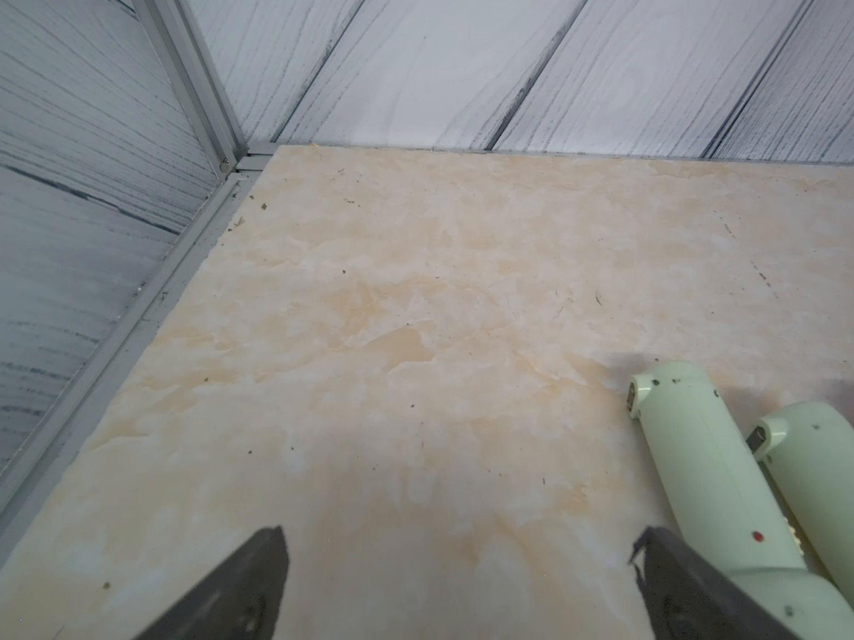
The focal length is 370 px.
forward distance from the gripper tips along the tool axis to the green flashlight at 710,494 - 38 millimetres
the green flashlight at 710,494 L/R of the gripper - right
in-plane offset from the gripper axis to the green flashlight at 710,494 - 100 millimetres right / 29 millimetres down
